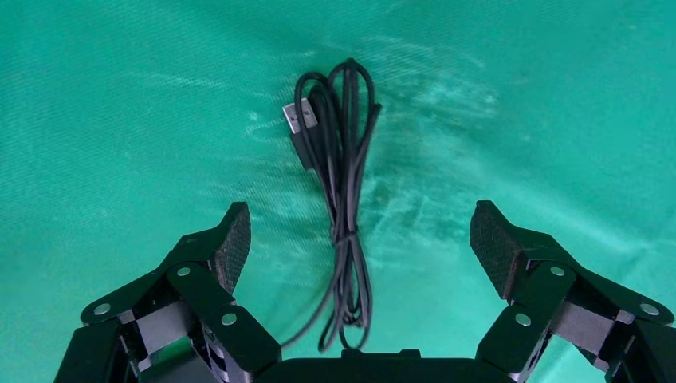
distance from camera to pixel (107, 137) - 13.4 cm
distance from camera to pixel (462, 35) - 13.7 cm
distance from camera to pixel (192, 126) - 13.7 cm
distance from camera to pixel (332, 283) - 16.4 cm
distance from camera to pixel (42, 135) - 13.1 cm
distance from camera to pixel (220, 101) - 13.5 cm
